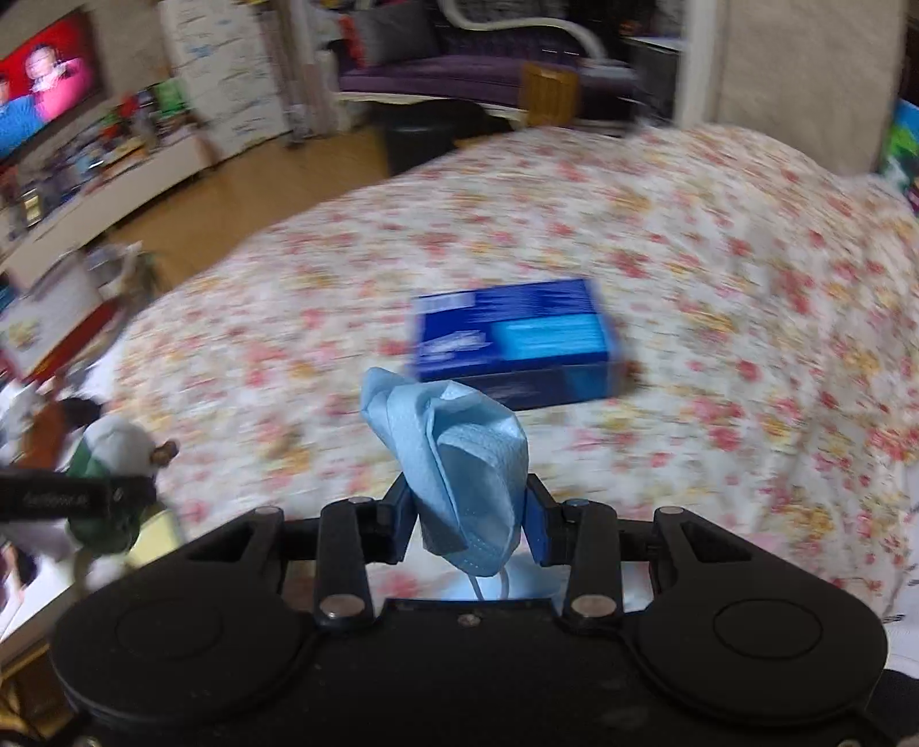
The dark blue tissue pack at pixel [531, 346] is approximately 3.8 inches in width.
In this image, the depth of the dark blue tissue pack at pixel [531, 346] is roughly 11.5 inches.
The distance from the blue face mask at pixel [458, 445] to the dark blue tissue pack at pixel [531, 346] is 7.4 inches.
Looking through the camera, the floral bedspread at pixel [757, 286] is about 15.2 inches away.
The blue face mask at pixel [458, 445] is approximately 1.4 inches in width.
